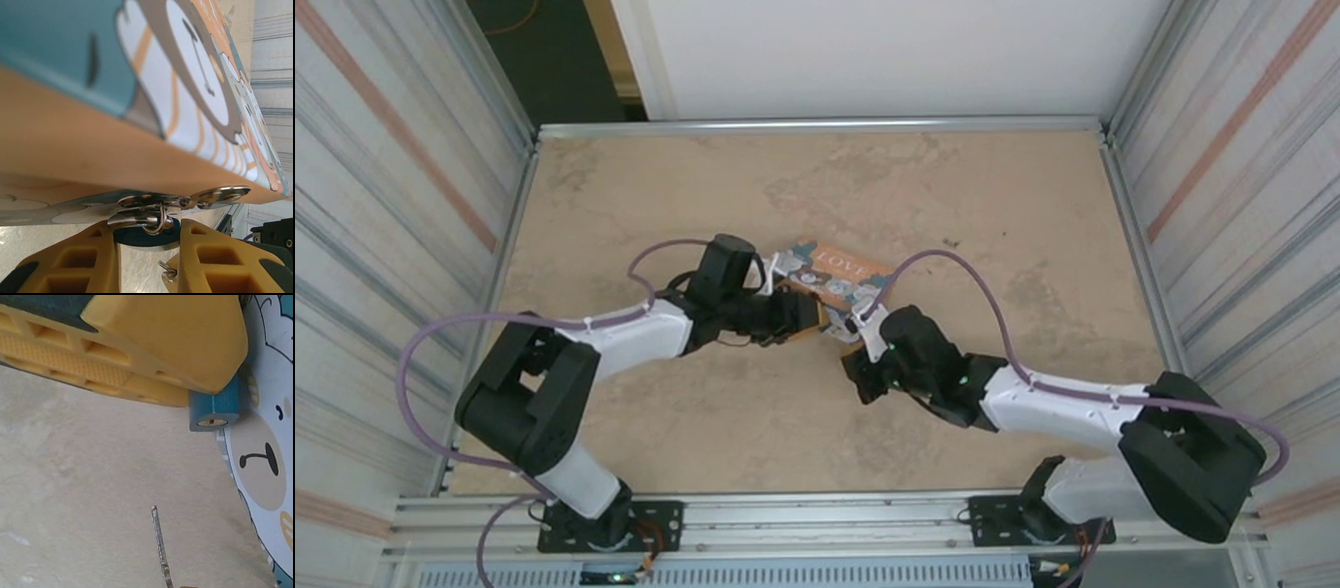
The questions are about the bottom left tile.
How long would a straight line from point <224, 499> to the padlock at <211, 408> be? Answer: 91 mm
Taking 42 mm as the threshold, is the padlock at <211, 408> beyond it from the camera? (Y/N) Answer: Y
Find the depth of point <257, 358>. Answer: 98 mm
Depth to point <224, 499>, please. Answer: 176 mm
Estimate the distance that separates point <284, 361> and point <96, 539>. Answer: 130 mm
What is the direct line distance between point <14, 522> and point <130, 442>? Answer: 73 mm
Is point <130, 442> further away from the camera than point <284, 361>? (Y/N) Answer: Y
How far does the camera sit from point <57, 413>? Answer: 227 mm
